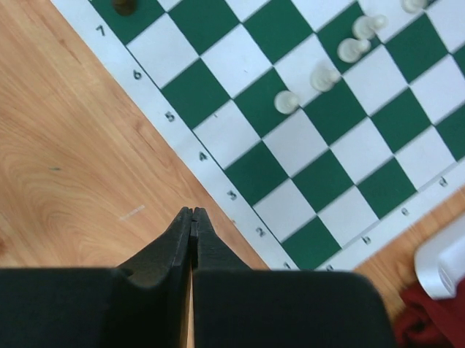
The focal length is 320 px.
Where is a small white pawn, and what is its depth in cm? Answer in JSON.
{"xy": [352, 47], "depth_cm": 22.3}
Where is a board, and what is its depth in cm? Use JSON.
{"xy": [324, 176], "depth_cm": 24.0}
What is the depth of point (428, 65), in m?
0.23
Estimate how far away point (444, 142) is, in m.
0.24
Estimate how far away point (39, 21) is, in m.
0.21
